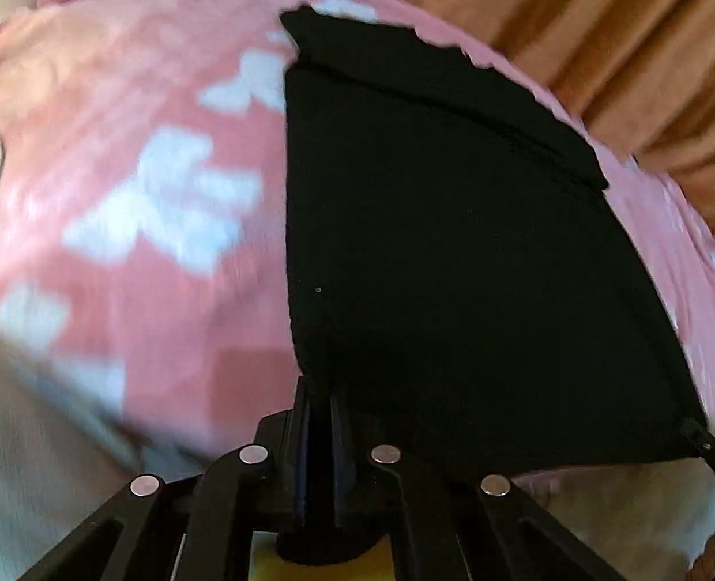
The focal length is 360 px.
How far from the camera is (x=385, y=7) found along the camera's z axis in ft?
1.314

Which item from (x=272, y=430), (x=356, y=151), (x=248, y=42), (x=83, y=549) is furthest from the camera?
(x=248, y=42)

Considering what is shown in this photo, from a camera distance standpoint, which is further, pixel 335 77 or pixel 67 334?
pixel 335 77

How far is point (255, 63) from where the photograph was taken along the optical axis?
26.2 centimetres

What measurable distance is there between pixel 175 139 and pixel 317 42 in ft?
0.486

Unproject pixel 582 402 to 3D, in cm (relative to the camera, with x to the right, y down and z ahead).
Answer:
(14.6, 6.9, 18.6)

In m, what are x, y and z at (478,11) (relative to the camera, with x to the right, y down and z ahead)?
(0.204, -0.435, 0.407)

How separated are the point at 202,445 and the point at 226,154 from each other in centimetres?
17.5

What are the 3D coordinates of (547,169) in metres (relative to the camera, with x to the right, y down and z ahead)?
(0.178, -0.112, 0.282)

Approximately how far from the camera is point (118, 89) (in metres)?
0.194

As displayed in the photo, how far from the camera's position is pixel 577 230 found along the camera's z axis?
25.4 centimetres

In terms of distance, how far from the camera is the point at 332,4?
0.371 meters

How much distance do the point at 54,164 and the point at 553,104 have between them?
655mm

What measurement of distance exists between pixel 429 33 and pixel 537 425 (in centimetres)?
50.7

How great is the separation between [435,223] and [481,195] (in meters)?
0.054

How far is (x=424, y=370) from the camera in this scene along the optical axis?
159 mm

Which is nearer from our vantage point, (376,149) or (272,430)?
(272,430)

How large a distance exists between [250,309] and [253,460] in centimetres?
11.7

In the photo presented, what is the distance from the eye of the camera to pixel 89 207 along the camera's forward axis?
0.157 m

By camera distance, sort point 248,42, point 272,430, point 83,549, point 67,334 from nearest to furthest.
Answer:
point 83,549 < point 272,430 < point 67,334 < point 248,42

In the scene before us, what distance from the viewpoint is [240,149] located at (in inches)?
8.40

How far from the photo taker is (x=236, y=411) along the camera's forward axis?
6.01 inches
